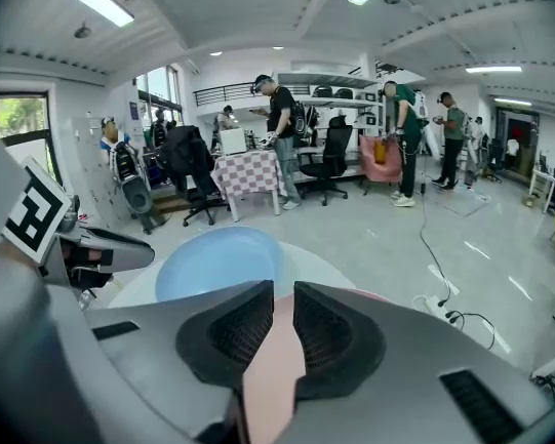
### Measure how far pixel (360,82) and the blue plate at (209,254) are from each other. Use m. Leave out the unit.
3.30

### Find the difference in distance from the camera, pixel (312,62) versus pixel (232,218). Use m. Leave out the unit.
2.73

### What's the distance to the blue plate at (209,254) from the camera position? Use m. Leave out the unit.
0.34

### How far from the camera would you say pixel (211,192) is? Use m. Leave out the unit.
1.74

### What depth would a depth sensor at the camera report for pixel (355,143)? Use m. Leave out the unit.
3.08

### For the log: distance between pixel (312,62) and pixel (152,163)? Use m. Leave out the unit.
7.28

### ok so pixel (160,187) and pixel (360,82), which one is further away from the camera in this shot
pixel (160,187)

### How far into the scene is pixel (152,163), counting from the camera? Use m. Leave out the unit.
3.13

